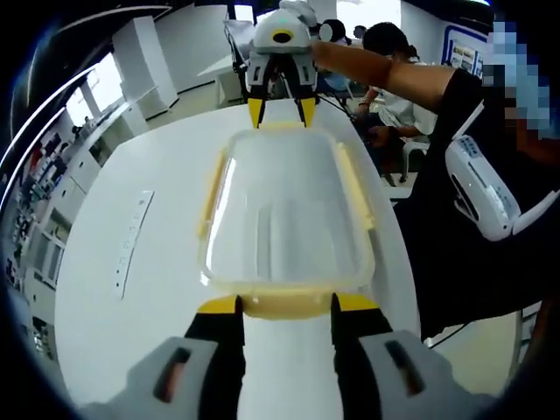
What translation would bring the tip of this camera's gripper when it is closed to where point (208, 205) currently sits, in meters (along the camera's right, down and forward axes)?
(-0.068, -0.054, 0.039)

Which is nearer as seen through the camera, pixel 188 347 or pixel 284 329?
pixel 188 347

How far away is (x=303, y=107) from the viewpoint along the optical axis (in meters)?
0.222

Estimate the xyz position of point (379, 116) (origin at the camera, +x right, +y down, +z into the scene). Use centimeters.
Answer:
(57.9, -56.4, 91.9)

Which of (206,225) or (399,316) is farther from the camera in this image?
(399,316)

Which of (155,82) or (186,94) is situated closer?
(155,82)

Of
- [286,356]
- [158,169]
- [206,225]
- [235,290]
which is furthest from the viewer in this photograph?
[158,169]

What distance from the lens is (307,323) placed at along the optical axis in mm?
222

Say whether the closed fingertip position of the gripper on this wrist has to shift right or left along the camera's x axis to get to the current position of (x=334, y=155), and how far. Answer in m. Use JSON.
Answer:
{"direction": "right", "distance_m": 0.061}

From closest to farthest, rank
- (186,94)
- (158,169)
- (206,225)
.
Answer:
(206,225) → (158,169) → (186,94)

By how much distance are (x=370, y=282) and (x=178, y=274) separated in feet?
1.065

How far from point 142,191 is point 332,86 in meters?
1.688

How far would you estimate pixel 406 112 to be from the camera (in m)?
0.714

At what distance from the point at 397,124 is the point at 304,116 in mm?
902

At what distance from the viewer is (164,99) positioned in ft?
9.101

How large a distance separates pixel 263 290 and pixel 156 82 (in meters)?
4.307

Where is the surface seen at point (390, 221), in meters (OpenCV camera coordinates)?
(0.195, 0.023, 0.300)

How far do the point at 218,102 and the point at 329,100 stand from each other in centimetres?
183.5

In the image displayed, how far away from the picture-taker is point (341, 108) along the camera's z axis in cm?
56.2

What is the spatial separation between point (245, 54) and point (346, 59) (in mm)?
519

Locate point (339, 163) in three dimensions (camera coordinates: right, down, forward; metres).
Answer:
(0.061, -0.051, 0.192)

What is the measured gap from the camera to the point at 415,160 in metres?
0.779

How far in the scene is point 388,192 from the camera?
562 mm

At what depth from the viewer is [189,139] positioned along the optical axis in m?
0.536

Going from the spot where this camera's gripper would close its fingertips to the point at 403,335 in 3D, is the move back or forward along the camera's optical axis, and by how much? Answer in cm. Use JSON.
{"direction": "back", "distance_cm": 7.3}

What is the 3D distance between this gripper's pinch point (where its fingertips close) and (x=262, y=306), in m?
0.024

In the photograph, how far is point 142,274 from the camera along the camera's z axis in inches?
10.91
